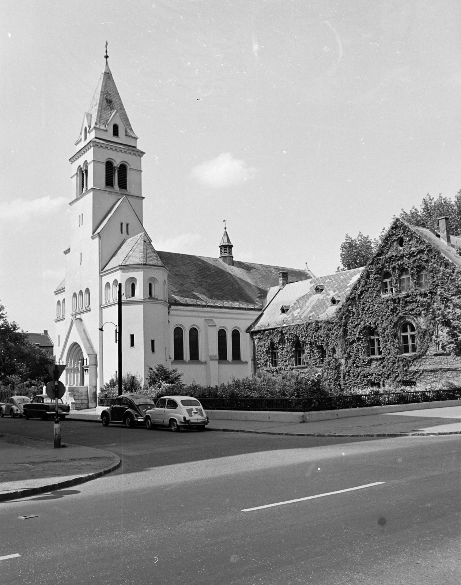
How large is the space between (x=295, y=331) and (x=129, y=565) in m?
37.8

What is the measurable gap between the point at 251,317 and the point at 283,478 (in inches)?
1805

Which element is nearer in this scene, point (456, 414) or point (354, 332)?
point (456, 414)

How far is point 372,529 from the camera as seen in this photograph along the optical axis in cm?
636

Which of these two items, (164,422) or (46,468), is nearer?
(46,468)

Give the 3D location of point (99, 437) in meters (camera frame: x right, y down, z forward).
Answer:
(-5.30, 5.84, 21.98)

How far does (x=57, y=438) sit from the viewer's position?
56.1 feet

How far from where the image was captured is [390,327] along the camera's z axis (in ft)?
114

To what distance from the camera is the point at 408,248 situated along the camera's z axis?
34.6 meters

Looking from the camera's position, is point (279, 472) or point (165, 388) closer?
point (279, 472)

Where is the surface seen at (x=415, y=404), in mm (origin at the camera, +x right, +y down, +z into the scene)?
(9383, 5714, 27688)

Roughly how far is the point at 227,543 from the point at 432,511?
2.82m

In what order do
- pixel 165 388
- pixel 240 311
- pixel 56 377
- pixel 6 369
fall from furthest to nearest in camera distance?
pixel 6 369 → pixel 240 311 → pixel 165 388 → pixel 56 377

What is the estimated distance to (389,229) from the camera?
35625mm

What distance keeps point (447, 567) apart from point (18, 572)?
13.8 ft

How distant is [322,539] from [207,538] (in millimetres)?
1331

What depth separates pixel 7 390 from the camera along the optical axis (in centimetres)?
6888

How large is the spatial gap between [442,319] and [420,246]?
7121 mm

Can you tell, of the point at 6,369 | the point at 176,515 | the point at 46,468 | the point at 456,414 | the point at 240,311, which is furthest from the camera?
the point at 6,369

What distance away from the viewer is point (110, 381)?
44719 mm

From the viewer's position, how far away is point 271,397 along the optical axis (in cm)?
2748

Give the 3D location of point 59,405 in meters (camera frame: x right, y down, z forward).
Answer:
(-12.01, 7.93, 38.31)

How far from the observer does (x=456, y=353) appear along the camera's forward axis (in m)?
27.8
